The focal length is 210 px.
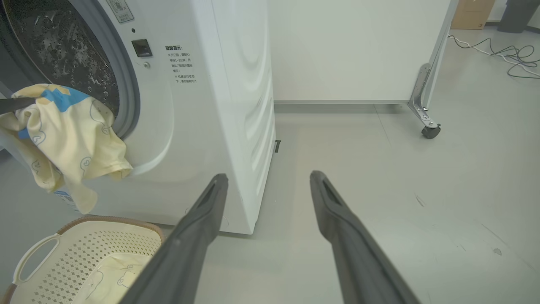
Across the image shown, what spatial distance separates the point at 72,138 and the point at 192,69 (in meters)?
0.212

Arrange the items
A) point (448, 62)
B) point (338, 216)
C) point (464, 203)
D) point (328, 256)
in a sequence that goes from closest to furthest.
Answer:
point (338, 216) < point (328, 256) < point (464, 203) < point (448, 62)

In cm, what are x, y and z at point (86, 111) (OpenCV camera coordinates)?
(-29.2, -6.5, 32.9)

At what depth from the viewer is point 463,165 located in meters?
0.670

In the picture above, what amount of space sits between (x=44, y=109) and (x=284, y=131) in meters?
0.729

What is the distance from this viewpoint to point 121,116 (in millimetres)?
348

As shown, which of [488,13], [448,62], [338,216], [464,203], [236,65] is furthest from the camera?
[488,13]

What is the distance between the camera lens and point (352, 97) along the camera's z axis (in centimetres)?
90.4

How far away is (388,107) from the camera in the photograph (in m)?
0.985

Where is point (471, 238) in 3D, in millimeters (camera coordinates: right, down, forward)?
(488, 210, 490)

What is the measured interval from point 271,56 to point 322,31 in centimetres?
20.8

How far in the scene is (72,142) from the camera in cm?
29.6

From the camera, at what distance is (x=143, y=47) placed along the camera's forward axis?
26.5 cm

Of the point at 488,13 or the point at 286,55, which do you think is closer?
the point at 286,55

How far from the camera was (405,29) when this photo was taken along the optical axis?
2.370 feet

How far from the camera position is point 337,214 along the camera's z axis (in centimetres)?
8.3

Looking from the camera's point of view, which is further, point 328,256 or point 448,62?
point 448,62

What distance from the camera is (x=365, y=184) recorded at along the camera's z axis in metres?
0.646

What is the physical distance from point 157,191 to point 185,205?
0.069 metres

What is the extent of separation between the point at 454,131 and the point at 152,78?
3.396 feet

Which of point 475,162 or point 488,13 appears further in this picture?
point 488,13

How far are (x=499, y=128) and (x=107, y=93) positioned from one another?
1.283 metres

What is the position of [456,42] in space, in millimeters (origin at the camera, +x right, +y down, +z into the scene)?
(1593, -936, 1720)
